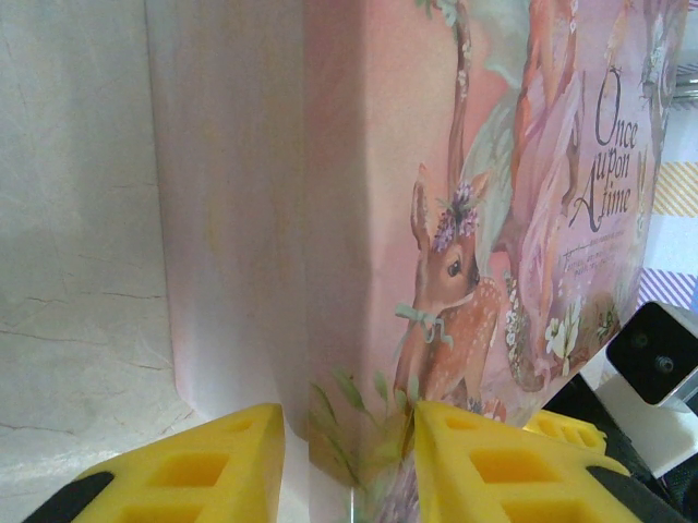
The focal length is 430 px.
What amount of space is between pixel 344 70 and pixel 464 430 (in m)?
0.064

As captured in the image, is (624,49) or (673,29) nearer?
(624,49)

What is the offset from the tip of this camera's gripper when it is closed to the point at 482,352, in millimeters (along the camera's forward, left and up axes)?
(16, -35, 12)

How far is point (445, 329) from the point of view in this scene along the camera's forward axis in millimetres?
93

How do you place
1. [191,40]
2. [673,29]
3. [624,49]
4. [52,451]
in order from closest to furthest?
[191,40] < [52,451] < [624,49] < [673,29]

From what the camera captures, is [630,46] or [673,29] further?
[673,29]

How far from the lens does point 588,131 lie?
140mm

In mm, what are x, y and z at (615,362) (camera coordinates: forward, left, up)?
(232, -150, -55)

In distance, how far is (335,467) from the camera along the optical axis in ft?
0.272

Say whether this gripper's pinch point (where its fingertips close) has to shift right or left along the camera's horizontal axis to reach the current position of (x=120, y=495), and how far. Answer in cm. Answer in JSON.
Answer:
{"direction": "left", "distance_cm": 3.1}

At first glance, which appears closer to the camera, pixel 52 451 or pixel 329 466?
pixel 329 466

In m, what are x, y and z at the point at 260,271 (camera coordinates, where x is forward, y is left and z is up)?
(0.092, 0.018, -0.002)

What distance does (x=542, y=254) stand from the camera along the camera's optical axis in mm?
128

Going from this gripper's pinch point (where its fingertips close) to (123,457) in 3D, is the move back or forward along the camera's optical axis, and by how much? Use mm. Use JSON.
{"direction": "back", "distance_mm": 26}

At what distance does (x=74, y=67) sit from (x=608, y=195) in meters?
0.184

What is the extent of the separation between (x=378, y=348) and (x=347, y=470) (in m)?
0.025

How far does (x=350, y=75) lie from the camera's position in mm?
65

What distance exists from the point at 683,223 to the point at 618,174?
63.5 centimetres

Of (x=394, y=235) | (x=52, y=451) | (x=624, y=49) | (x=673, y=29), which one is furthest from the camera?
(x=673, y=29)

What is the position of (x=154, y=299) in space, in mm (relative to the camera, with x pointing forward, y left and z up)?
(133, 59, -11)

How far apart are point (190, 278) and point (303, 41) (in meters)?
0.074

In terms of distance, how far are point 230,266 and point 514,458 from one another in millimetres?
71

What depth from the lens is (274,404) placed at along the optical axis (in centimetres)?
8.6

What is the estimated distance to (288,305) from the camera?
0.286 ft

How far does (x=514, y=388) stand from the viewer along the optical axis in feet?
0.426

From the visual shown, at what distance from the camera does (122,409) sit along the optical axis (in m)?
0.132

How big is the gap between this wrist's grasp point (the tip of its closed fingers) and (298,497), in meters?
0.020
